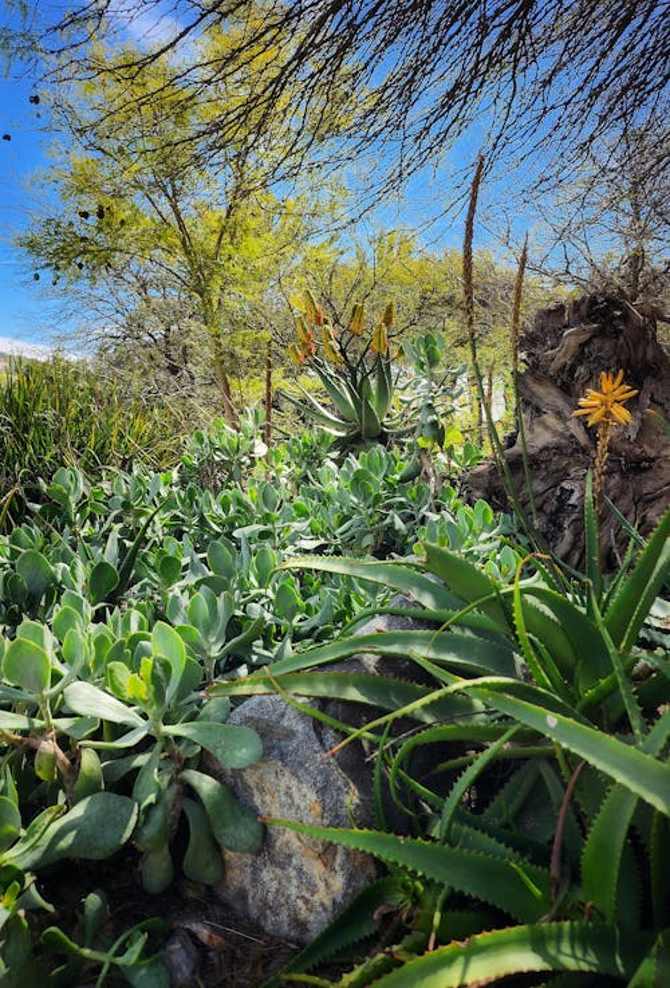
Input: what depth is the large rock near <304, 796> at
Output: I'd say 137.3 centimeters.
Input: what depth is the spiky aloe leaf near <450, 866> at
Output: I'd say 114.1 centimeters.
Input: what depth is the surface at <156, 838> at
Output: I'd say 133.2 centimeters.
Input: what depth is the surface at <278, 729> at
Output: I'd say 144.2 centimeters.
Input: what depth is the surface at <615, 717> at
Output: I'd say 137.5 centimeters.
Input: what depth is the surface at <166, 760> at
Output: I'd say 143.1 centimeters.
